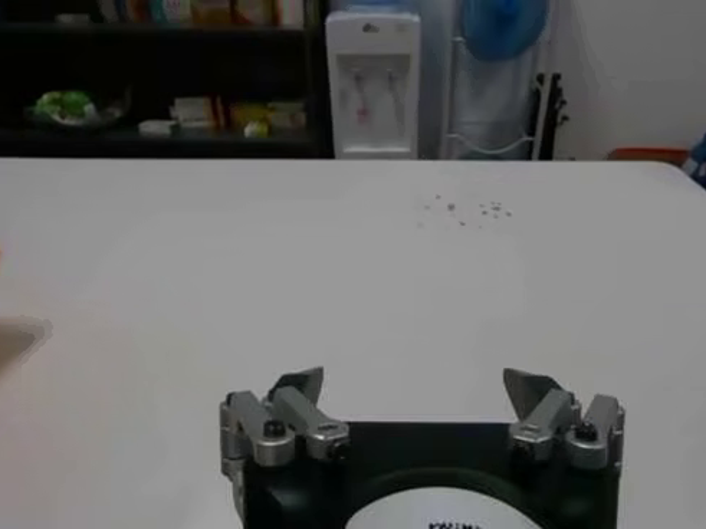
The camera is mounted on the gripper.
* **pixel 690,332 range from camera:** 37.6 centimeters
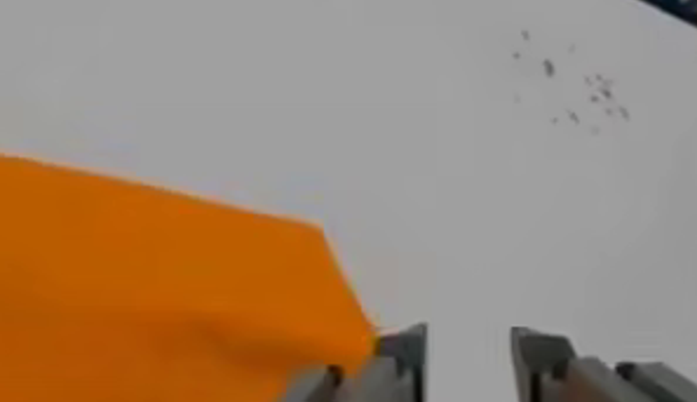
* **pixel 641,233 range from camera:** 48.0 centimeters
